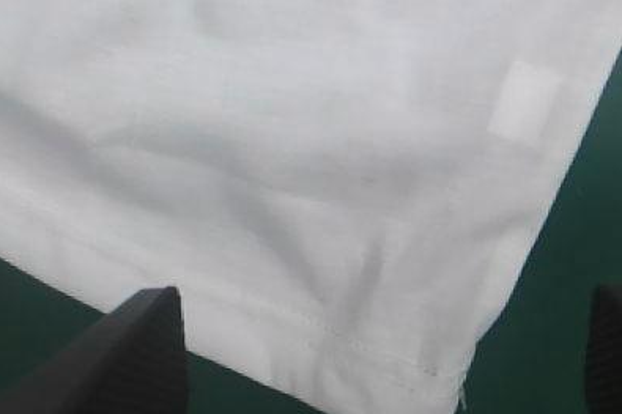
To aim the arm at the cloth at (270, 57), jog it 0.03 meters left and 0.02 meters up.
The approach-axis offset between the TCP and the cloth at (270, 57) is 0.10 meters.
